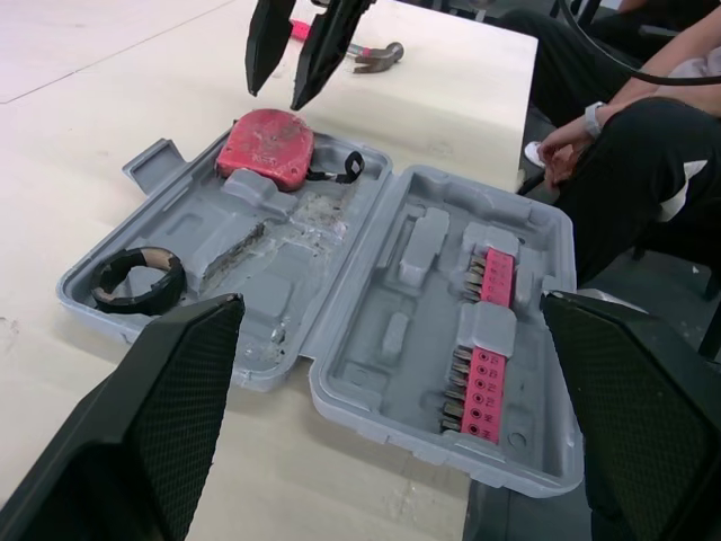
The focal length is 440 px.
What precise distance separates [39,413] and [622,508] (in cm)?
21.5

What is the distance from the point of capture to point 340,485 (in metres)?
0.18

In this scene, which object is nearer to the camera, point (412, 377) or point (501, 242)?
point (412, 377)

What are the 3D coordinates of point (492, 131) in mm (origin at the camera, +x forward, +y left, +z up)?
(423, -126, 135)

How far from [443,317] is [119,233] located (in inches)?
7.03

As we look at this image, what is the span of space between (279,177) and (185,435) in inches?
9.41

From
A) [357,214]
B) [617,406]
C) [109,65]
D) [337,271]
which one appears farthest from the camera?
[109,65]

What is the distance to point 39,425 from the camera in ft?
0.61

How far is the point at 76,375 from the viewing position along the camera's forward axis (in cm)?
20.2

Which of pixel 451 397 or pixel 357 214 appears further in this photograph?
pixel 357 214

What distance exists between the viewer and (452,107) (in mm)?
445

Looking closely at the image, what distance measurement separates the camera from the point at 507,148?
0.40 metres

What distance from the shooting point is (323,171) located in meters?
0.31

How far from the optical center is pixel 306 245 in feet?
0.88

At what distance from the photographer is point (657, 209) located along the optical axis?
675 millimetres

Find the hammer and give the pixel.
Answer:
(367,52)

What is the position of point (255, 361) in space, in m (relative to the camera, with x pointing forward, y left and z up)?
(0.211, 0.050, -0.042)

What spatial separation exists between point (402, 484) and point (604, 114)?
73.3 cm
